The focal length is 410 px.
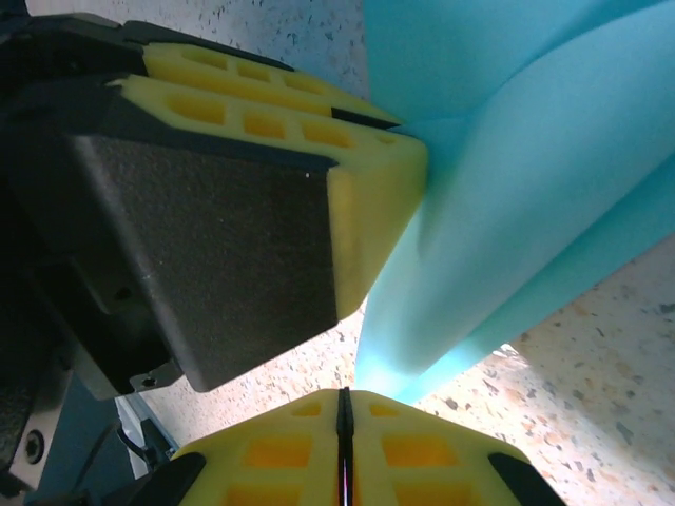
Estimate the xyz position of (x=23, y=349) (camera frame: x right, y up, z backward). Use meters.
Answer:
(-0.053, -0.015, -0.068)

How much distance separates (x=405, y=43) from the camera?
0.324 ft

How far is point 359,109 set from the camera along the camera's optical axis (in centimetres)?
9.7

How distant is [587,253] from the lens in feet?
0.252

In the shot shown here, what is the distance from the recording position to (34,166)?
0.057 m

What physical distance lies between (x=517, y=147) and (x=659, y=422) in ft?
0.190

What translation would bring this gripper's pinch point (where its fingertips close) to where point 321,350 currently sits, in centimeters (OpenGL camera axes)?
(-0.8, -0.1, -6.6)

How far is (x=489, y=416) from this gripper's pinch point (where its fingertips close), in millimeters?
40

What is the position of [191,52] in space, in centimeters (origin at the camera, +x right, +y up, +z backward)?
(-3.3, 4.6, -9.2)

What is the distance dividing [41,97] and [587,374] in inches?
4.31

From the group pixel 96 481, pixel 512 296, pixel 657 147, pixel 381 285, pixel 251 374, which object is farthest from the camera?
pixel 96 481

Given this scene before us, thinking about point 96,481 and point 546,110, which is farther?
point 96,481

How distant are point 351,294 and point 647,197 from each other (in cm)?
5.4

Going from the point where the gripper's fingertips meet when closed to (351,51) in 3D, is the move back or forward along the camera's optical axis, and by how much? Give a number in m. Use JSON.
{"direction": "forward", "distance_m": 0.020}

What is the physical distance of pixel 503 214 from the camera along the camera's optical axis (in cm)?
8.3

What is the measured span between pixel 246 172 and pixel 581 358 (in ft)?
0.248

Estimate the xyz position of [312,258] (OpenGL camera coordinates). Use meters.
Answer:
(-0.005, 0.000, -0.074)

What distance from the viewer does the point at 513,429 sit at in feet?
0.331

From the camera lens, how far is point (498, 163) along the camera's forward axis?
0.082 metres

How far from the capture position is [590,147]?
0.228ft

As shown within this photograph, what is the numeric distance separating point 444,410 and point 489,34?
9.5 cm

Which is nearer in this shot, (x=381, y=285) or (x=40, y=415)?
(x=40, y=415)

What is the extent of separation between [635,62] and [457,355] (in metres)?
0.072

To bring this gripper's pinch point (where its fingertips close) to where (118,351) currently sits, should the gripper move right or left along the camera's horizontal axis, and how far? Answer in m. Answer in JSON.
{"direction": "left", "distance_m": 0.049}

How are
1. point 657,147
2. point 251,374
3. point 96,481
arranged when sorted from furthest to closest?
1. point 96,481
2. point 251,374
3. point 657,147

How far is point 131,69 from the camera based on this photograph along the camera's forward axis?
81 millimetres
